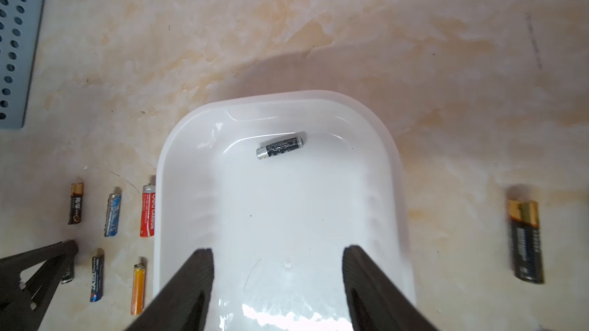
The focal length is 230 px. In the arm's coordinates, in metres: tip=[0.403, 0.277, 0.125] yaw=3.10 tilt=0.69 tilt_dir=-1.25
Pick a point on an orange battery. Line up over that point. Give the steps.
Orange battery: at (138, 268)
Going straight down, the gripper lands at: (310, 223)
Gap right in the picture ≈ -0.175 m
Gap up in the picture ≈ -0.050 m
Picture right, in the arm's axes = (cos(yaw), sin(yaw)) = (cos(3.10), sin(3.10)) = (-0.999, 0.042)
Picture up, in the arm's axes = (-sin(yaw), cos(yaw)) = (-0.042, -0.999)
Move = gap right * picture right + gap up * picture up = -0.175 * (-0.999, 0.042) + (-0.050) * (-0.042, -0.999) = (0.177, 0.043) m
Goal = tip + move = (0.403, 0.277) + (0.177, 0.043) = (0.580, 0.320) m
Length of the move = sqrt(0.177^2 + 0.043^2) = 0.182 m
Already lined up (within 0.02 m)? 0.182 >= 0.02, so no
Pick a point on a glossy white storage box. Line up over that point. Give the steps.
Glossy white storage box: at (278, 212)
Going straight down, the gripper lands at: (310, 223)
Gap right in the picture ≈ -0.028 m
Gap up in the picture ≈ 0.008 m
Picture right, in the arm's axes = (cos(yaw), sin(yaw)) = (cos(3.10), sin(3.10)) = (-0.999, 0.042)
Picture up, in the arm's axes = (-sin(yaw), cos(yaw)) = (-0.042, -0.999)
Move = gap right * picture right + gap up * picture up = -0.028 * (-0.999, 0.042) + 0.008 * (-0.042, -0.999) = (0.028, -0.009) m
Goal = tip + move = (0.403, 0.277) + (0.028, -0.009) = (0.431, 0.268) m
Length of the move = sqrt(0.028^2 + (-0.009)^2) = 0.029 m
Already lined up (within 0.02 m)? 0.029 >= 0.02, so no
